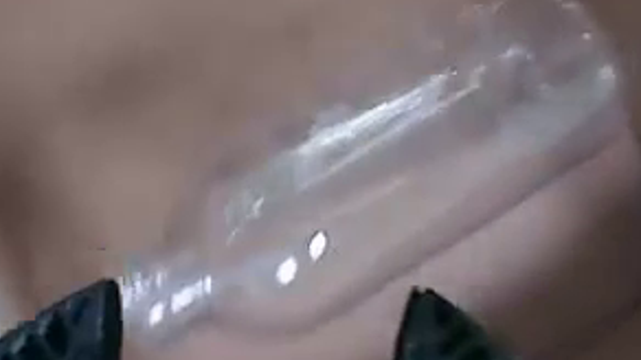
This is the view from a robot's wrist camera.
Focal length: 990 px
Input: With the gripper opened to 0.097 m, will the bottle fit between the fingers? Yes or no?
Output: yes
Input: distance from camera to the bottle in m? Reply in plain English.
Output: Looking through the camera, the bottle is about 0.254 m away.
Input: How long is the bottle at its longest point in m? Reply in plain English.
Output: Physically, the bottle is about 0.142 m in length.
